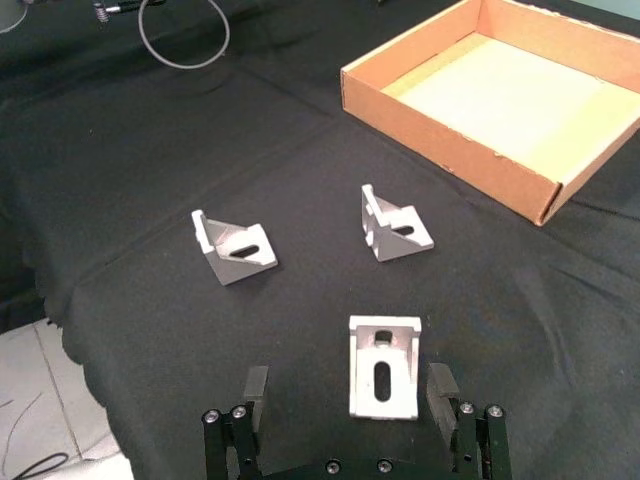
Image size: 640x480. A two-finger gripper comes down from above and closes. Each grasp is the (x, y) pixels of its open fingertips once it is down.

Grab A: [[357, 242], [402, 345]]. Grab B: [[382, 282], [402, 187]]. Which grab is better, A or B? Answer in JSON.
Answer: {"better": "B", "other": "finger_hits_object"}

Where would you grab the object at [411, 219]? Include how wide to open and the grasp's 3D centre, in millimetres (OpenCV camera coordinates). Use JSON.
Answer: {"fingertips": [[382, 187], [390, 281]], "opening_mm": 79, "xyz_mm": [45, -7, 266]}

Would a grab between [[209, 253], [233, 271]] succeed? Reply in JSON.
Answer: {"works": false, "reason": "too_narrow"}

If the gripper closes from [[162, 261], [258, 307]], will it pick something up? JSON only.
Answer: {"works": false, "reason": "slips"}

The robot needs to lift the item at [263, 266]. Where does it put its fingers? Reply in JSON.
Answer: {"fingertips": [[187, 232], [281, 273]]}

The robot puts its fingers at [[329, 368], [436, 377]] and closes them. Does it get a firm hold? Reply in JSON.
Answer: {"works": true}

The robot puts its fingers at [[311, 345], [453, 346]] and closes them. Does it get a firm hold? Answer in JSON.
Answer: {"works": true}

